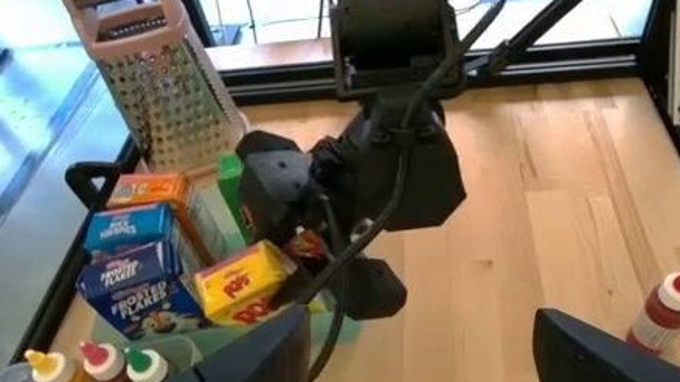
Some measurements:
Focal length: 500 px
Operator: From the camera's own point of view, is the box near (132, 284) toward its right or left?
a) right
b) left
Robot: b
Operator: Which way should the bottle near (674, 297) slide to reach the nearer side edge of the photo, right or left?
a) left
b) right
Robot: b
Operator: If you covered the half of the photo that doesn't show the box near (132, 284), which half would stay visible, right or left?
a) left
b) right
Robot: a
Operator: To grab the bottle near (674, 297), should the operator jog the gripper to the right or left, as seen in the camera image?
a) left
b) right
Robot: b
